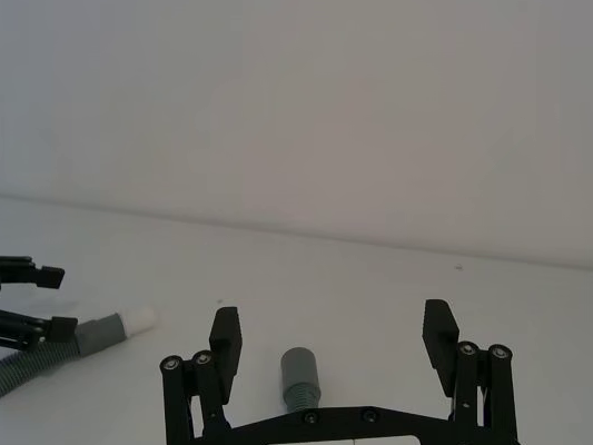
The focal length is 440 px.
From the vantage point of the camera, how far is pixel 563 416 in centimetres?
33.7

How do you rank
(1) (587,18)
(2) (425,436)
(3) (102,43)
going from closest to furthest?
(2) (425,436) → (1) (587,18) → (3) (102,43)

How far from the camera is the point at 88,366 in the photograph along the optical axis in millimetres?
373

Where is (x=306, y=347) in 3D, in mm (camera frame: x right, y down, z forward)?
(9, 114, 395)

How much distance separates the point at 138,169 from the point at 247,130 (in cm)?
16.8

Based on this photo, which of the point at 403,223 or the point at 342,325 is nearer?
the point at 342,325

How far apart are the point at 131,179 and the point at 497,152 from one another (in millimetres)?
467

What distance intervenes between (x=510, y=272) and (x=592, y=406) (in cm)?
18.2

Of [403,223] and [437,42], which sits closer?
[437,42]

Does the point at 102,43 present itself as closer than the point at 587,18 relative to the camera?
No

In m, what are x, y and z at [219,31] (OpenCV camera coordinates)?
(-0.083, -0.207, 0.478)

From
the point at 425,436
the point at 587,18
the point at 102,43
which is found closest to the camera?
the point at 425,436

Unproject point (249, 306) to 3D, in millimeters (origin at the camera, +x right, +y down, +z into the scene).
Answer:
(-47, 84, 441)

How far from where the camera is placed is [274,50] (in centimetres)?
47.7

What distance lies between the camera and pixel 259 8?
0.458 m

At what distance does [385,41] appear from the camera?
450 mm

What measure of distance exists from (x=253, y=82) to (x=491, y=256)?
36.2 centimetres

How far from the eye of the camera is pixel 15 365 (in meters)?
0.347

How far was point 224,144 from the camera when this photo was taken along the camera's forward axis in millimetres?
549

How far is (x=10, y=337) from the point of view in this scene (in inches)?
12.54

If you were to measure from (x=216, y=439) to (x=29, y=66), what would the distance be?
581 millimetres

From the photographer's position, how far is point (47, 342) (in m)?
0.359

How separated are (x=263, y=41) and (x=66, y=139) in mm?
303
